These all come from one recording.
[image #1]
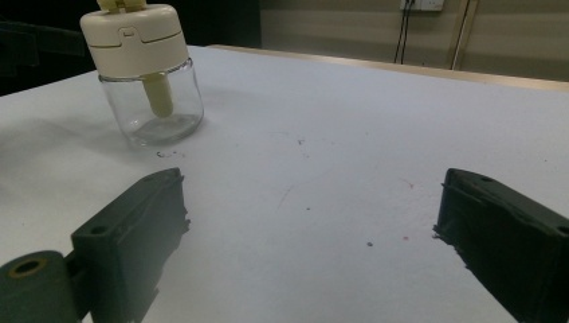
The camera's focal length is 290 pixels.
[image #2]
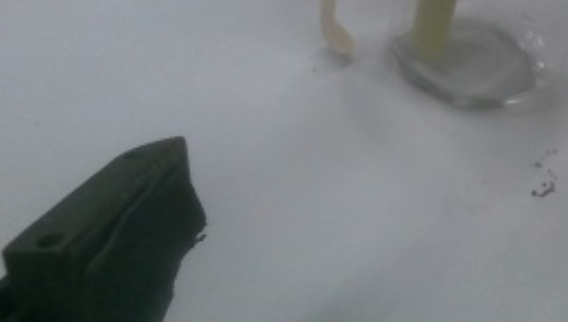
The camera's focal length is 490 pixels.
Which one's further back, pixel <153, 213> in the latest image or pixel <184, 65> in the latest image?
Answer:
pixel <184, 65> in the latest image
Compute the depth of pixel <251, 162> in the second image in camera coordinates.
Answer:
19.4 centimeters
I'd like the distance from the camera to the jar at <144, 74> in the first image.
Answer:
24.3 centimeters
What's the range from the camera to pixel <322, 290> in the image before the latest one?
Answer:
14.9 centimeters
